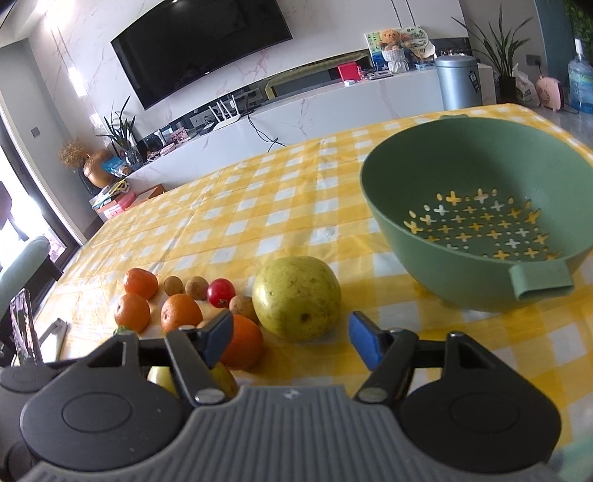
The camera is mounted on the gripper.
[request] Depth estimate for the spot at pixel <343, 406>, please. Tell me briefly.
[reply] Maybe 52 millimeters.
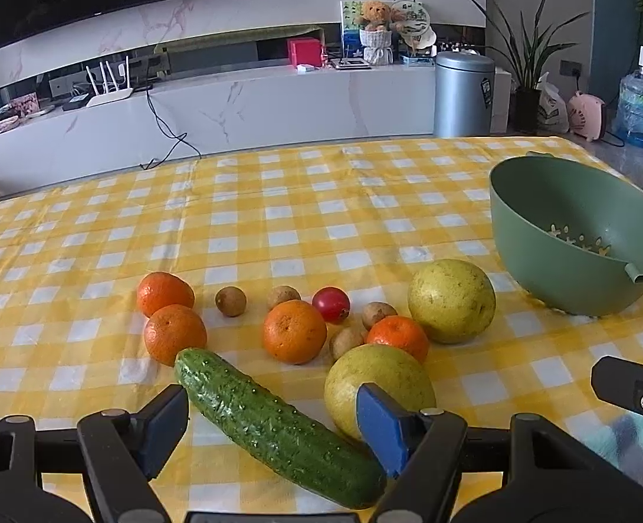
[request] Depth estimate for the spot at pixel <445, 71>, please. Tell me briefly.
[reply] Maybe 1605 millimeters.
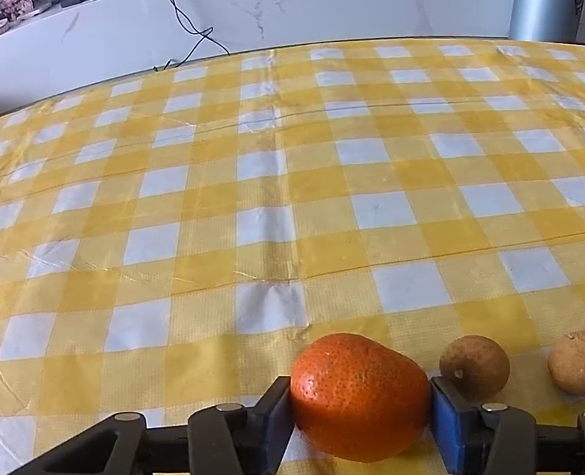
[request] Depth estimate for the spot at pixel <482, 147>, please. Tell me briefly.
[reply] Maybe 283 millimeters.
